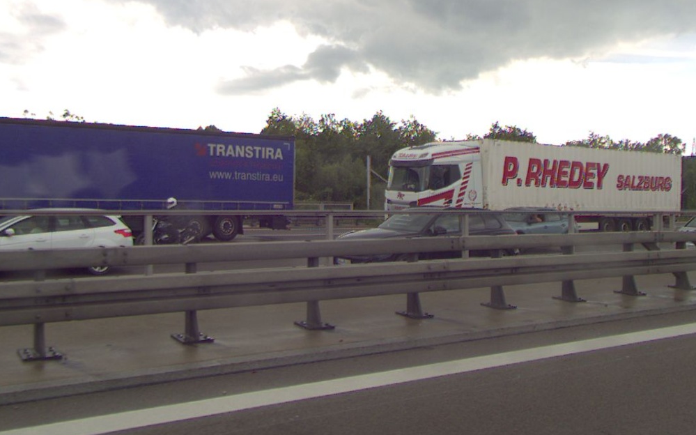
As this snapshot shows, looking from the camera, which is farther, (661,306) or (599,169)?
(599,169)

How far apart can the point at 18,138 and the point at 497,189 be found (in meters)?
17.8

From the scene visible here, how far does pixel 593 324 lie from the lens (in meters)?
7.62

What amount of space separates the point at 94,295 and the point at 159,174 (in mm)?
19223

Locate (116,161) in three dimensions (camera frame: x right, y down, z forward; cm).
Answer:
(-794, -183, 2278)

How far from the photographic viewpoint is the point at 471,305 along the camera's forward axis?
7.91 m

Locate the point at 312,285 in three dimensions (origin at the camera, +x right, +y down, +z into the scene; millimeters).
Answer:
(-351, 619, 6555)

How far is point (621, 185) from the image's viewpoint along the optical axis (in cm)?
3278

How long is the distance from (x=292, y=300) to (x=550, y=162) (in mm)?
24071

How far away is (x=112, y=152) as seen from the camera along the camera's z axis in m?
22.8

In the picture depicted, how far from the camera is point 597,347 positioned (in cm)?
674

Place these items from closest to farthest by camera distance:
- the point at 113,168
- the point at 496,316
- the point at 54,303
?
the point at 54,303
the point at 496,316
the point at 113,168

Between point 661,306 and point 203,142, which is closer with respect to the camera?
point 661,306

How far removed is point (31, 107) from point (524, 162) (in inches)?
1969

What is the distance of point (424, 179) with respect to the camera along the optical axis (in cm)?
2587

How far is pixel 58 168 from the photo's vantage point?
21.6 m

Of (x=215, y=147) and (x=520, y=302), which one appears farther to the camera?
(x=215, y=147)

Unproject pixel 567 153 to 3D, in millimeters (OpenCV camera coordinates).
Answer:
(9292, -2667, 30405)

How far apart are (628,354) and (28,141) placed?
64.5ft

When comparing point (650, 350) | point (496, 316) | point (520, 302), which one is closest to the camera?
point (650, 350)

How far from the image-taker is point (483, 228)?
27.2 ft

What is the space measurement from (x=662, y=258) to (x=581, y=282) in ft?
3.88

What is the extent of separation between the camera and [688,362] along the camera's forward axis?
614 cm
